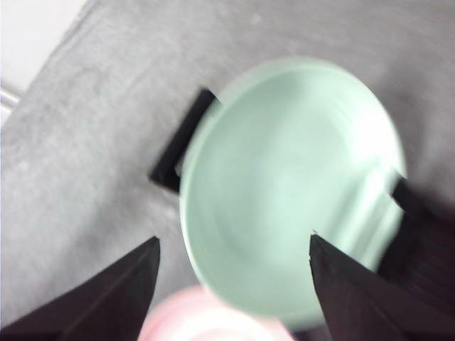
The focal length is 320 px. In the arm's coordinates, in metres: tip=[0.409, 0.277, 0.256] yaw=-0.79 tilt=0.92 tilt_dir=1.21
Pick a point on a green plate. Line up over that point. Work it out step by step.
Green plate: at (291, 185)
Going straight down, the gripper lands at: (342, 291)
Offset right in the picture ~ -0.016 m
Offset up in the picture ~ 0.079 m
Picture right, in the arm's axes = (cos(yaw), sin(yaw)) = (cos(-0.79), sin(-0.79)) = (0.704, -0.710)
Picture up, in the arm's axes = (-sin(yaw), cos(yaw)) = (0.710, 0.704)
Move = offset right * picture right + offset up * picture up = -0.016 * (0.704, -0.710) + 0.079 * (0.710, 0.704) = (0.045, 0.067) m
New position = tip + move = (0.409, 0.277) + (0.045, 0.067) = (0.454, 0.344) m
Distance to move = sqrt(0.045**2 + 0.067**2) = 0.081 m
Already lined up (within 0.02 m)? 0.081 >= 0.02, so no
